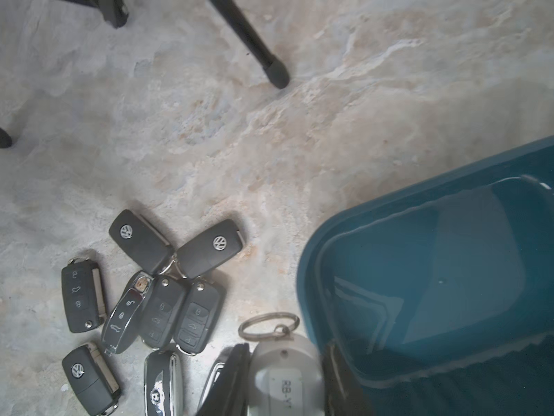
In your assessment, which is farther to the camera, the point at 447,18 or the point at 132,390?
the point at 132,390

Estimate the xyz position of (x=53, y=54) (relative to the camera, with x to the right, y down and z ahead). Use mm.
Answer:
(-255, -163, 282)

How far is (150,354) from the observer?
0.232m

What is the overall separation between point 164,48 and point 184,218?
174 millimetres

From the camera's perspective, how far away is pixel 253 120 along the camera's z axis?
0.243 meters

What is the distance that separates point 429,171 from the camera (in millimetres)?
214

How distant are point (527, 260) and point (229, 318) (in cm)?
27.8

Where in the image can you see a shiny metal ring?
(269, 315)

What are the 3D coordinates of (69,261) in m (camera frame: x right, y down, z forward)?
(-0.228, 0.056, 0.264)

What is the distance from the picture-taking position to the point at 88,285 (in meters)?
0.237

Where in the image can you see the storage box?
(465, 180)

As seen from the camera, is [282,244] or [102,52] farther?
[102,52]

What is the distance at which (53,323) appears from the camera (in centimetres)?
26.2

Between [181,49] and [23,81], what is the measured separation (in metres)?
0.195

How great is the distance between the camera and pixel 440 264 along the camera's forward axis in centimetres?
20.4

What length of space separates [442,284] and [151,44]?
372 mm

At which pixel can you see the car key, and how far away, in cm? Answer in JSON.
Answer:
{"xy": [285, 374], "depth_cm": 7.6}

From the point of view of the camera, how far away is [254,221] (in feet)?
0.776

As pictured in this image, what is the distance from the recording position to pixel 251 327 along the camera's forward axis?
0.229 meters

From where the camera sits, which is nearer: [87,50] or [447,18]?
[447,18]
